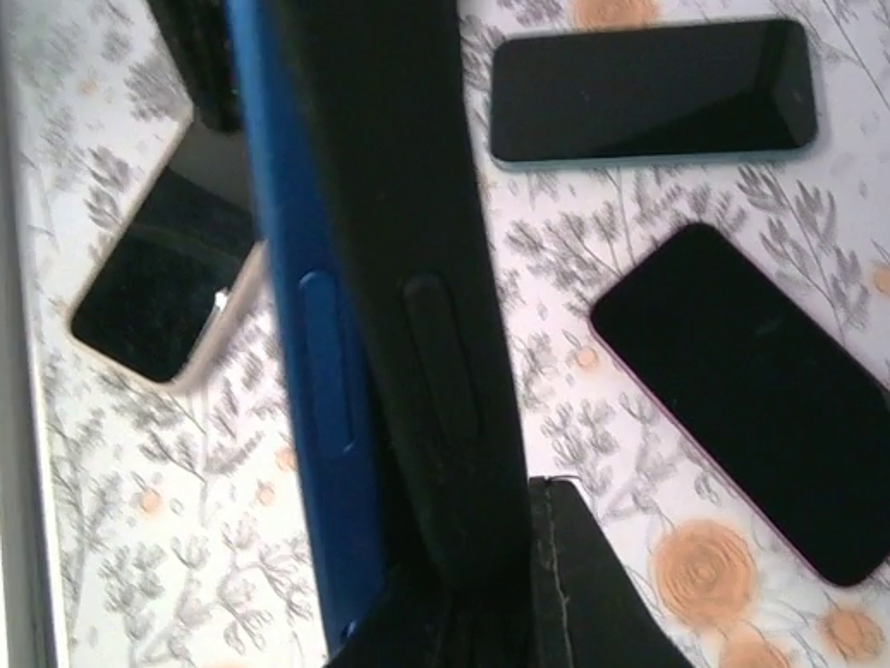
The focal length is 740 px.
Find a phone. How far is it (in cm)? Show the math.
Pixel: (823, 449)
Edge pixels: (710, 460), (836, 340)
Size in pixels = √((836 − 710)² + (460 − 340)²) = 174 px
Physical size ≈ 7.1 cm
Depth = focal length × physical size / size in pixels = 740 × 7.1 / 174 = 30.2 cm
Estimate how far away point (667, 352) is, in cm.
30.5
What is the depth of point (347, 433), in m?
0.07
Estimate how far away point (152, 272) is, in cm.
35.0
